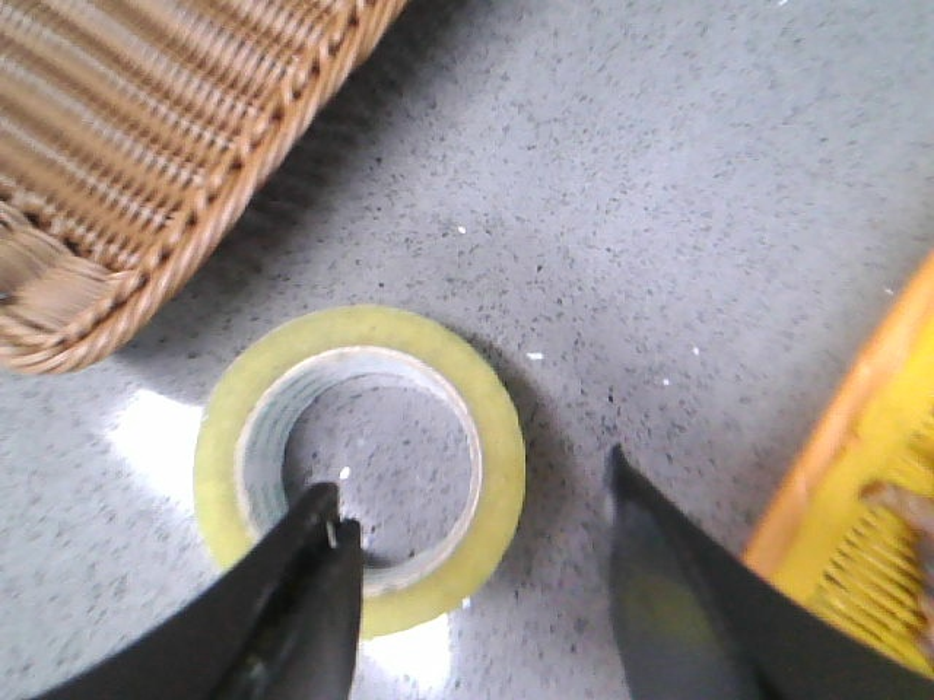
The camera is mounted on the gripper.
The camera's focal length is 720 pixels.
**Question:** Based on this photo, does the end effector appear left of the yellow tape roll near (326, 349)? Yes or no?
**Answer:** No

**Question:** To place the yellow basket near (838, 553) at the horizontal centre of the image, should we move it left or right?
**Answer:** Left

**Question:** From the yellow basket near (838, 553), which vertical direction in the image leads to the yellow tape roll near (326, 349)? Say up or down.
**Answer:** Up

